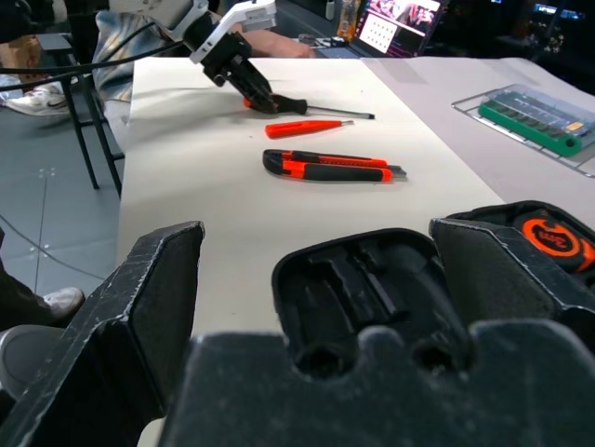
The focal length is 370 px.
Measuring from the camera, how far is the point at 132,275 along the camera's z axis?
65 millimetres

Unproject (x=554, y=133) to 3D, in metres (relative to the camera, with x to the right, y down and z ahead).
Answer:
(0.365, -0.123, 0.505)

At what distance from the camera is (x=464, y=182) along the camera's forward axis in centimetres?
42.7

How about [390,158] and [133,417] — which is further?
[390,158]

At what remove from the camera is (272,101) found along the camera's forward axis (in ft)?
1.647

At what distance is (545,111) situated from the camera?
570 millimetres

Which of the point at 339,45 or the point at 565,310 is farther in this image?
the point at 339,45

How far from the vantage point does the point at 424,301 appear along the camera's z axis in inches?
10.31

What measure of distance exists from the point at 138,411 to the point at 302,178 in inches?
13.62

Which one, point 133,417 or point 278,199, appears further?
point 278,199

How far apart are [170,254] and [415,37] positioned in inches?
37.41

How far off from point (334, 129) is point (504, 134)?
0.260 m

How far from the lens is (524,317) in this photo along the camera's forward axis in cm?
6.4

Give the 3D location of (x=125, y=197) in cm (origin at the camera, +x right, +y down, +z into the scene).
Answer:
(-16.3, -2.4, 35.6)

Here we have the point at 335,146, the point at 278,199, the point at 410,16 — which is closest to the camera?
the point at 278,199

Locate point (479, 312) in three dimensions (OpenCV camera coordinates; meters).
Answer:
(0.040, 0.019, 0.078)

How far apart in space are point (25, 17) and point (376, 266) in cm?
38.1

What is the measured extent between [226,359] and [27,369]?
370 millimetres

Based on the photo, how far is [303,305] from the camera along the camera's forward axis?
262mm

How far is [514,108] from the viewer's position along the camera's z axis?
1.860 ft

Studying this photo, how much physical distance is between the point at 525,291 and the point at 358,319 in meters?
0.192

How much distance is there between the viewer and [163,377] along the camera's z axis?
0.212 ft

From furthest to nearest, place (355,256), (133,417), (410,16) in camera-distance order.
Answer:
(410,16) > (355,256) > (133,417)
